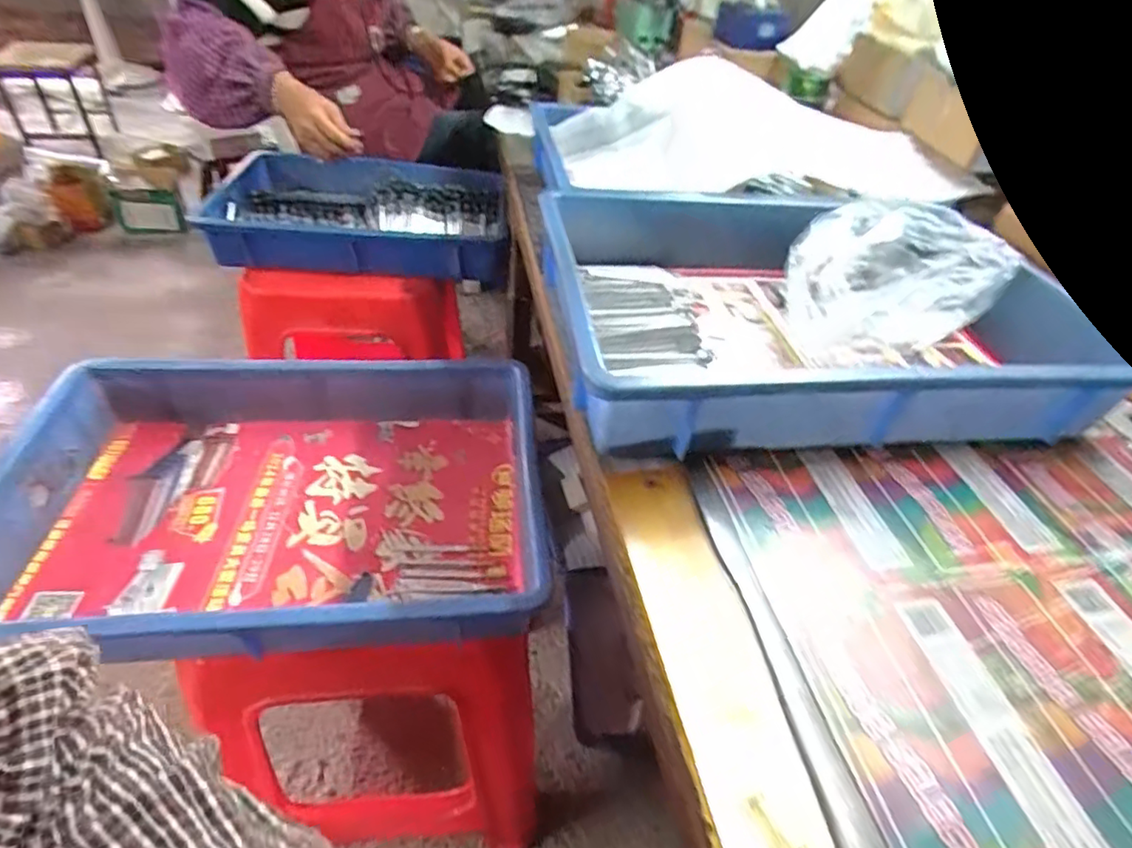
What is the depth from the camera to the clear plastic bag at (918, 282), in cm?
53.3
